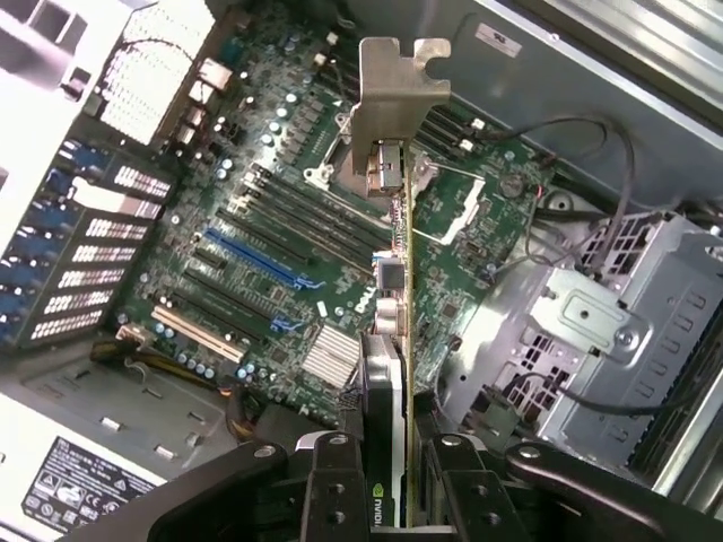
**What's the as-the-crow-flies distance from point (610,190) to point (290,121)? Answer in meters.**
Approximately 0.290 meters

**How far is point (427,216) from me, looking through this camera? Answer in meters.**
Approximately 0.395 meters

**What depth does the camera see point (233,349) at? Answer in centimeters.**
Approximately 38.1 centimeters

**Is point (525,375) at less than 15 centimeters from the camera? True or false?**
False

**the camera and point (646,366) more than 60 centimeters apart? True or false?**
False

